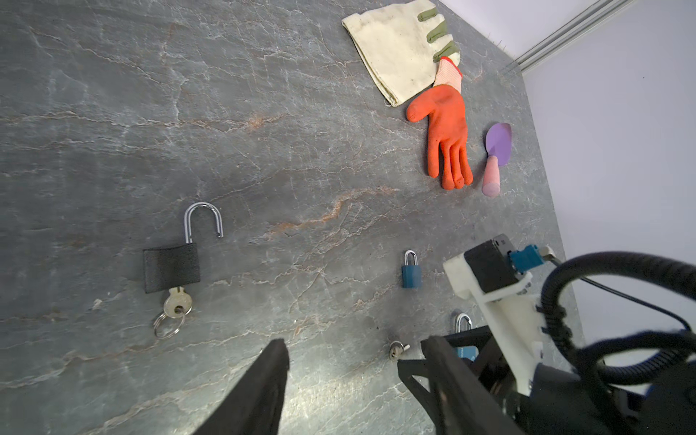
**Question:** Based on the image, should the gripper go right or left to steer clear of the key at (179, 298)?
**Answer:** Right

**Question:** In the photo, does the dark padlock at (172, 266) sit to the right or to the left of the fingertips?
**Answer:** Left

